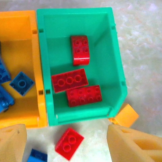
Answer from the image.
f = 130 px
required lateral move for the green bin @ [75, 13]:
Right.
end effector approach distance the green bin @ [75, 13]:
15.9 cm.
